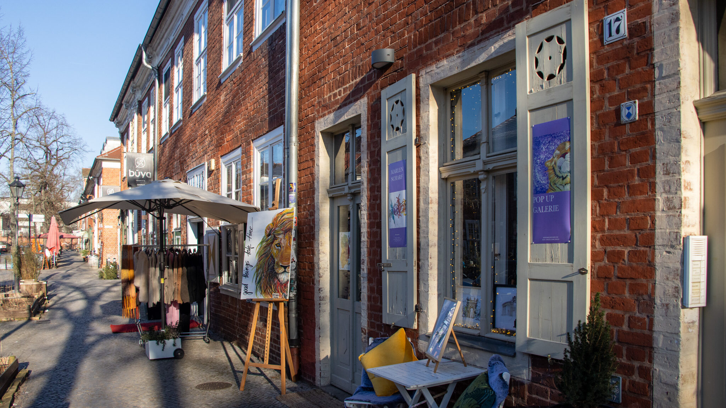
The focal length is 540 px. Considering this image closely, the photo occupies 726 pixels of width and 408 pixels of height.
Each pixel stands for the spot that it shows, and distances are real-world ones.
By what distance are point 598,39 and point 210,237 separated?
850cm

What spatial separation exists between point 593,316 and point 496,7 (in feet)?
7.28

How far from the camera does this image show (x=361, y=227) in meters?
5.65

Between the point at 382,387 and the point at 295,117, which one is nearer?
the point at 382,387

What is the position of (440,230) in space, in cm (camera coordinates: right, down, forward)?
(63, 22, 439)

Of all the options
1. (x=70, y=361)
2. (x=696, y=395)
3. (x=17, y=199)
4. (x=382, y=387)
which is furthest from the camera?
(x=17, y=199)

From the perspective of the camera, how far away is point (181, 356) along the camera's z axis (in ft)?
26.6

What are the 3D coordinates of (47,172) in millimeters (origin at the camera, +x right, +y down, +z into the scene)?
(-14265, -1411, 24219)

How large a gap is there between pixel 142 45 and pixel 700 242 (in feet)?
56.1

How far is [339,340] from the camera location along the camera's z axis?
614 centimetres

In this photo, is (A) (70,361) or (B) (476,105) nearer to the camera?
(B) (476,105)

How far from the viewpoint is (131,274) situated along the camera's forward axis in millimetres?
9188

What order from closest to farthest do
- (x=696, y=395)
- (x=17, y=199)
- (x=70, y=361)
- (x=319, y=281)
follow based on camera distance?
(x=696, y=395) < (x=319, y=281) < (x=70, y=361) < (x=17, y=199)

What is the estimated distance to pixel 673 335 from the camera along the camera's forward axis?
2.58 m

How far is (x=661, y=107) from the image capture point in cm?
268

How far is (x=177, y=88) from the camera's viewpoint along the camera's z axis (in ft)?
47.4

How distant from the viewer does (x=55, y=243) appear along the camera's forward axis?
3038cm

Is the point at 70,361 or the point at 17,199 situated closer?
the point at 70,361

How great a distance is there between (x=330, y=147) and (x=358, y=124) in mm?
642

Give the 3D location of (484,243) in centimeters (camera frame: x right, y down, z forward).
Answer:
(91, 29, 401)

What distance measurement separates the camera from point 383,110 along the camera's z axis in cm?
493

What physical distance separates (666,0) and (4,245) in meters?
73.4

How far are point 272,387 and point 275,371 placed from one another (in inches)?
27.1
